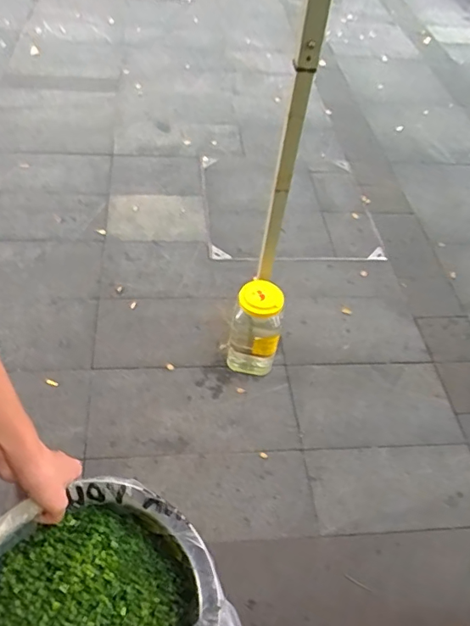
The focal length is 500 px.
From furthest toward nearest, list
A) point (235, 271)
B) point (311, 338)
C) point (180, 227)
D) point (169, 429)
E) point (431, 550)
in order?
point (180, 227) → point (235, 271) → point (311, 338) → point (169, 429) → point (431, 550)

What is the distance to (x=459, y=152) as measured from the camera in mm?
2292

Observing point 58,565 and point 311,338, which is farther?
point 311,338

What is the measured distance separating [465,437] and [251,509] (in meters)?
0.643

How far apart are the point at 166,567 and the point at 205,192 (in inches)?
67.86

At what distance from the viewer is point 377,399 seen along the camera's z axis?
144.4 cm

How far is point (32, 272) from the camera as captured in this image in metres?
1.711

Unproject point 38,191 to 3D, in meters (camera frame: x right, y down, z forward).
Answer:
(-0.759, -0.463, 1.971)

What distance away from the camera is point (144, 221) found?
1.945 metres

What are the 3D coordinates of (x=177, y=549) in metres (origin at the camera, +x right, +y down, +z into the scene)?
(-0.064, 0.262, 0.528)

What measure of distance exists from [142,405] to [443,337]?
974 millimetres

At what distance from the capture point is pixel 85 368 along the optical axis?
57.17 inches

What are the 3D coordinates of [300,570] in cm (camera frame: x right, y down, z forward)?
(15.4, 60.5, 112.1)

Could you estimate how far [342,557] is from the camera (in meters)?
1.145

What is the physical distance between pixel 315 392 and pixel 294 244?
0.623 m

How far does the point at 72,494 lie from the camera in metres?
0.499

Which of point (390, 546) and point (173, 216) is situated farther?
point (173, 216)

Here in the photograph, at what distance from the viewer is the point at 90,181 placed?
2.057m

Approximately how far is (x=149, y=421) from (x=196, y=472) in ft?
0.649

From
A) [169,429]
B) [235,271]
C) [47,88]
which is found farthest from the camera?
[47,88]

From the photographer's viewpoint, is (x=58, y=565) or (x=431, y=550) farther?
(x=431, y=550)

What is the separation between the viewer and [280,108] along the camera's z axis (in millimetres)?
2543

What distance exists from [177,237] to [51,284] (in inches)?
19.30
